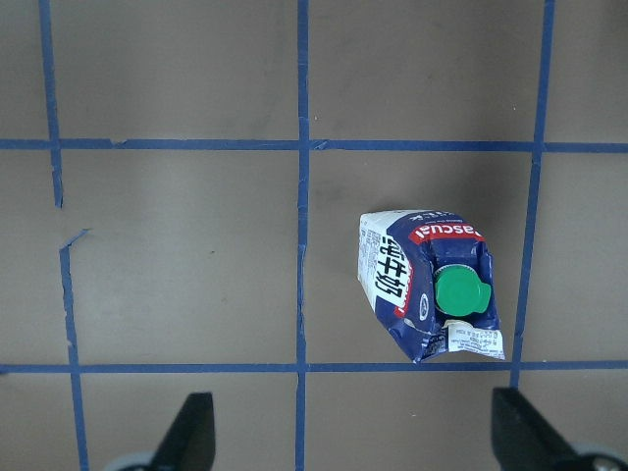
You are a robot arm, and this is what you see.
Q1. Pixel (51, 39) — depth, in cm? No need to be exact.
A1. 43 centimetres

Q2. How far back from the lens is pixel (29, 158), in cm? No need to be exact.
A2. 45 centimetres

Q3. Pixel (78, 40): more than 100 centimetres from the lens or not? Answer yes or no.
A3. No

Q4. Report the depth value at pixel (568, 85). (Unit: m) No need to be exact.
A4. 0.45 metres

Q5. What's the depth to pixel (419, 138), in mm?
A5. 457 millimetres

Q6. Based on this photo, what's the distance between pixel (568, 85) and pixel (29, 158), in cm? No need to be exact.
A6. 54 centimetres

